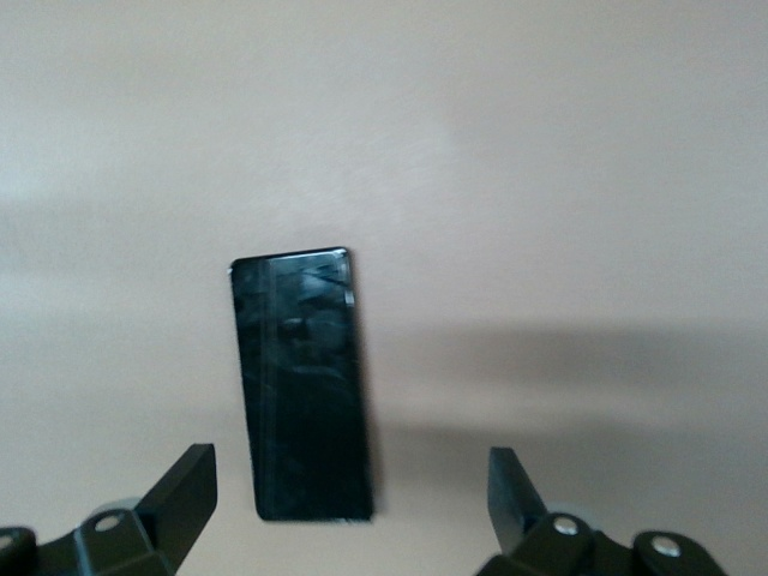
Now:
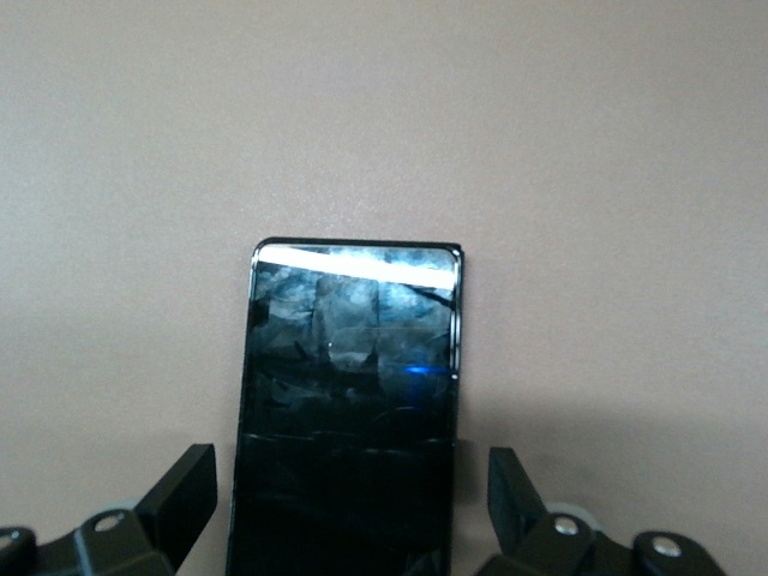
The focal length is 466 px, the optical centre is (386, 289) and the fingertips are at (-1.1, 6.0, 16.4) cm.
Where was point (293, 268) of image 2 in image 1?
[252, 276]
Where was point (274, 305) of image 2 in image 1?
[247, 301]
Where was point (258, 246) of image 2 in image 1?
[229, 268]
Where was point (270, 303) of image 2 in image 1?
[245, 299]
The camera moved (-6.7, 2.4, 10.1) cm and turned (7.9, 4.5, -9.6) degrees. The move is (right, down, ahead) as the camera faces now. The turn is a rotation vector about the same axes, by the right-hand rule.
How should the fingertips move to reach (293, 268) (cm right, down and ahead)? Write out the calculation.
Same point in image 1: (252, 276)
Lens distortion: small
With the camera's turn undone = (252, 276) rotated by (-7.9, -4.5, 9.6) degrees = (210, 315)
Shift in x = 210 - 293 = -83 px
Pixels from centre = 210 - 386 = -176 px
Depth = (focal length * move right - pixels from centre * move ahead) / shift = (466 * (-6.7) - (-176) * 10.1) / (-83) = (-3122.2 - (-1777.6)) / (-83) = -1344.6 / (-83) = 16.2 cm
Right of the camera = (x - centre x) * depth / focal length = (293 - 386) * 16.2 / 466 = -3.2 cm
Down from the camera = (y - centre y) * depth / focal length = (268 - 289) * 16.2 / 466 = -0.7 cm
Offset = (right, down, depth) - fingertips = (-3.2, -0.7, 16.2) - (-1.1, 6.0, 16.4) = (-2.1, -6.7, -0.2) cm
Between the fingers? no
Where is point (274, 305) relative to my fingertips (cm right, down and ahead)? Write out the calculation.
Same point in image 1: (247, 301)
Lens distortion: small
With the camera's turn undone = (247, 301) rotated by (-7.9, -4.5, 9.6) degrees = (199, 339)
Shift in x = 199 - 274 = -75 px
Pixels from centre = 199 - 386 = -187 px
Depth = (focal length * move right - pixels from centre * move ahead) / shift = (466 * (-6.7) - (-187) * 10.1) / (-75) = (-3122.2 - (-1888.7)) / (-75) = -1233.5 / (-75) = 16.4 cm
Right of the camera = (x - centre x) * depth / focal length = (274 - 386) * 16.4 / 466 = -3.9 cm
Down from the camera = (y - centre y) * depth / focal length = (305 - 289) * 16.4 / 466 = 0.6 cm
Offset = (right, down, depth) - fingertips = (-3.9, 0.6, 16.4) - (-1.1, 6.0, 16.4) = (-2.8, -5.4, 0.0) cm
Between the fingers? no
